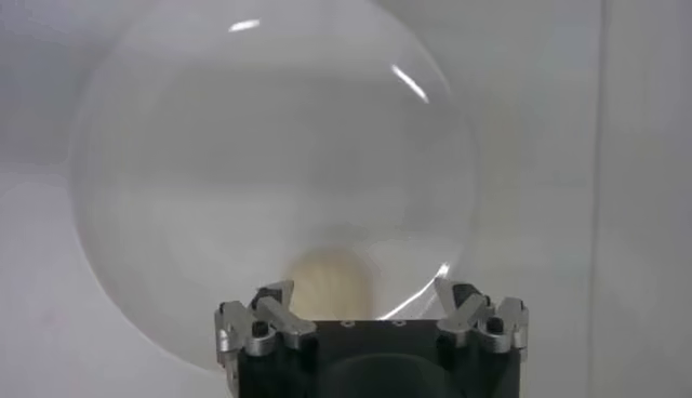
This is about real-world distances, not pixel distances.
The point at (598,138) and the point at (421,236) are two hundred twenty-nine millimetres apart.
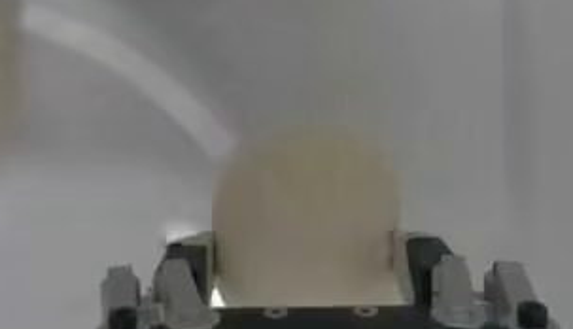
The point at (477,116) and the point at (59,155) are two hundred twenty-six millimetres apart.
